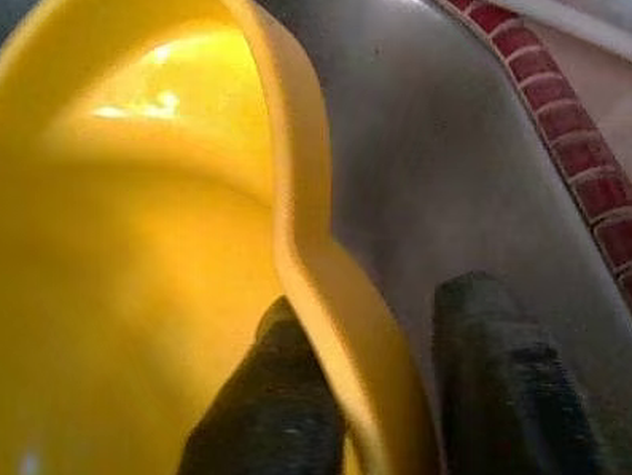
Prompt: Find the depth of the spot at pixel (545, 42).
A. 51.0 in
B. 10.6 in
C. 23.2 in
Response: B. 10.6 in

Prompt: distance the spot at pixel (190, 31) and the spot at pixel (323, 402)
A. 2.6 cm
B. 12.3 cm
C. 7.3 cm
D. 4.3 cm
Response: C. 7.3 cm

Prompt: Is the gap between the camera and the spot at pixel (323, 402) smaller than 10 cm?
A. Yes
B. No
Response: A. Yes

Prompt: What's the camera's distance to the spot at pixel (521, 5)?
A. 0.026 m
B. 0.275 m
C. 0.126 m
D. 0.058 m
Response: B. 0.275 m

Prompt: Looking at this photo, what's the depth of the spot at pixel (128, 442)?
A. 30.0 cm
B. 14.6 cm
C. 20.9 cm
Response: B. 14.6 cm

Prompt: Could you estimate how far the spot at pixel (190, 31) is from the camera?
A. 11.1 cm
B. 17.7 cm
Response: A. 11.1 cm

